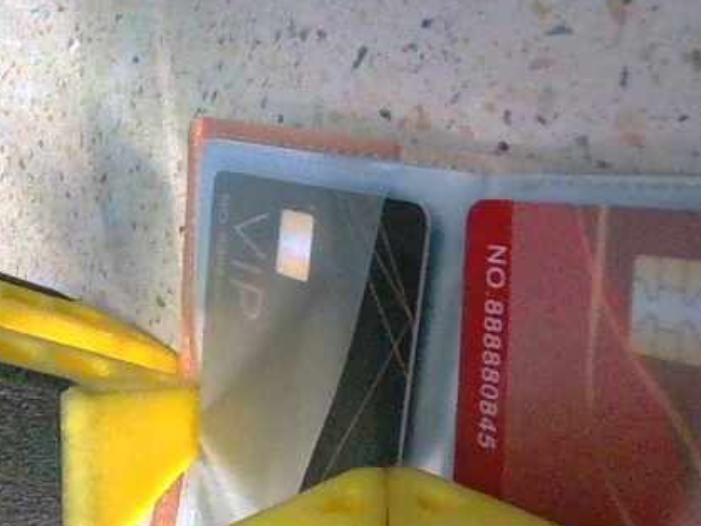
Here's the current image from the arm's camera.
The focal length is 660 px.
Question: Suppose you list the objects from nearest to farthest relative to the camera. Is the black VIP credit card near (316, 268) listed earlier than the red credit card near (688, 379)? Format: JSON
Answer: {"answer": "no"}

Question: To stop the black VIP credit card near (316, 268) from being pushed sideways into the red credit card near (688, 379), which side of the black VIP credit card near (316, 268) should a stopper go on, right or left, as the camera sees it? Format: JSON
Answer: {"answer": "right"}

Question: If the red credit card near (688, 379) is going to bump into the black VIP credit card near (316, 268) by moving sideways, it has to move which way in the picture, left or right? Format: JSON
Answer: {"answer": "left"}

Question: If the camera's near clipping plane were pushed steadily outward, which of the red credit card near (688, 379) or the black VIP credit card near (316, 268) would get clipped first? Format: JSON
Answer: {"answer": "the red credit card"}

